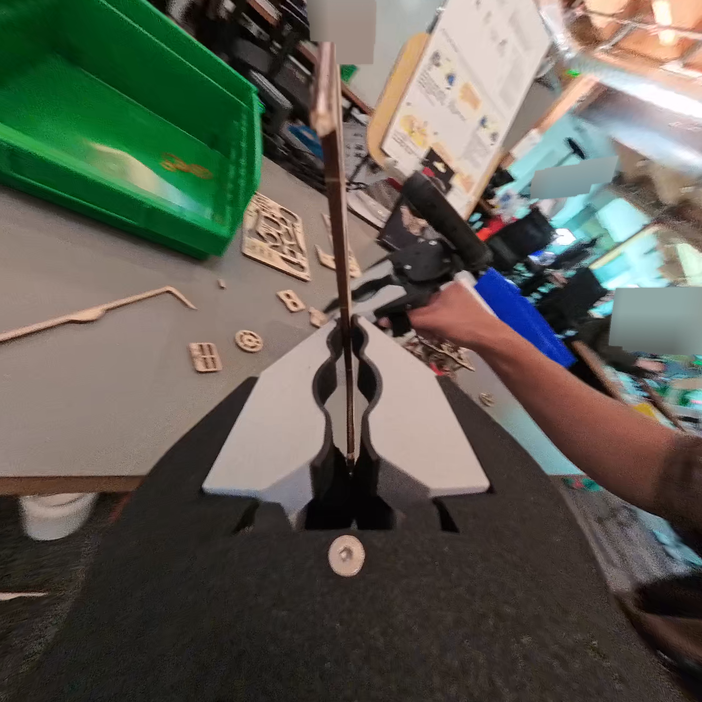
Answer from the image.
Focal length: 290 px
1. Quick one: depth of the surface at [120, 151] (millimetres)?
316mm
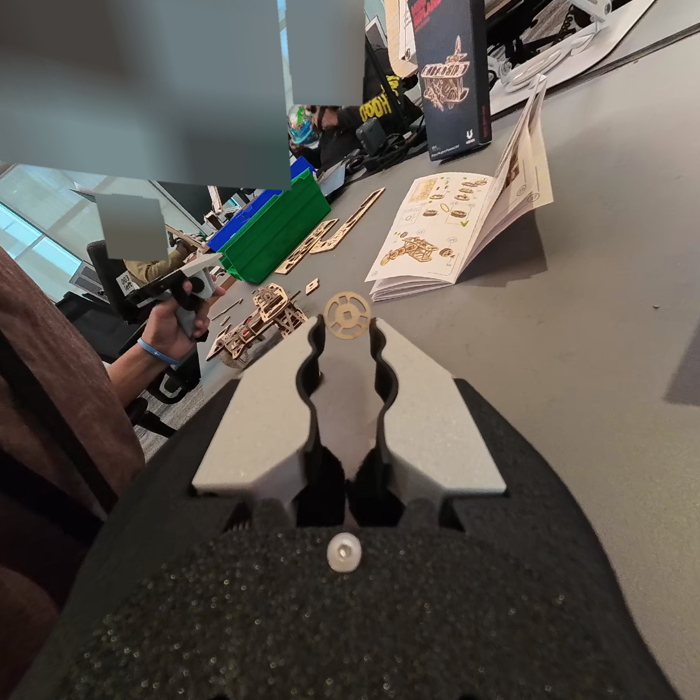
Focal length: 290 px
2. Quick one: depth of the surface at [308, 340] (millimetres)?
114mm
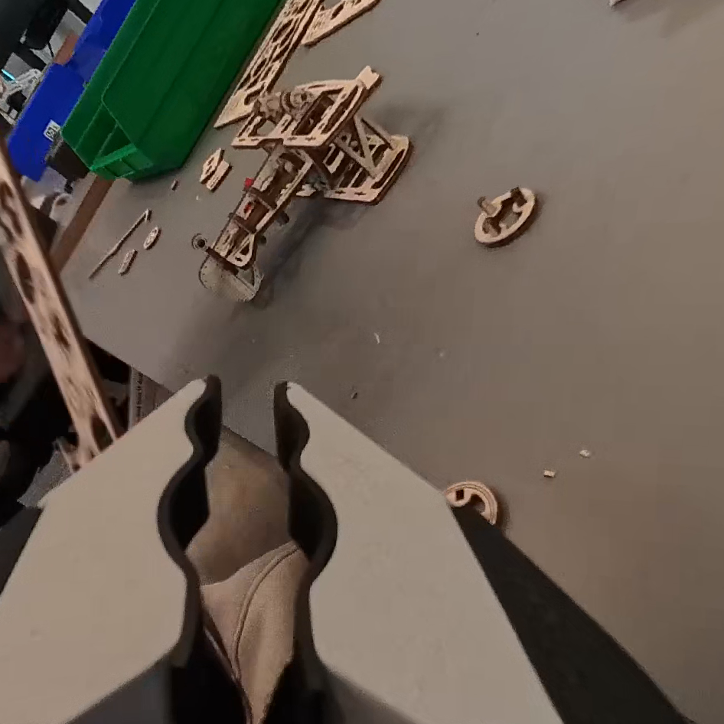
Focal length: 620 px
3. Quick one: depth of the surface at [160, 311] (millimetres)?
501mm
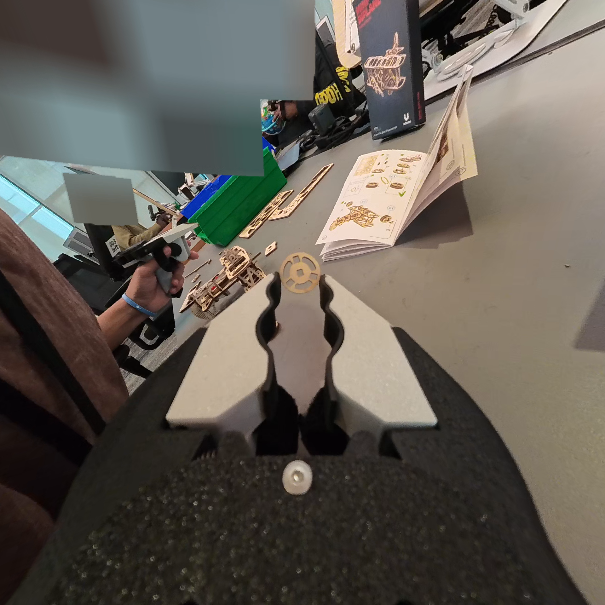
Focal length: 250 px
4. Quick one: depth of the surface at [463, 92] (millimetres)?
208mm
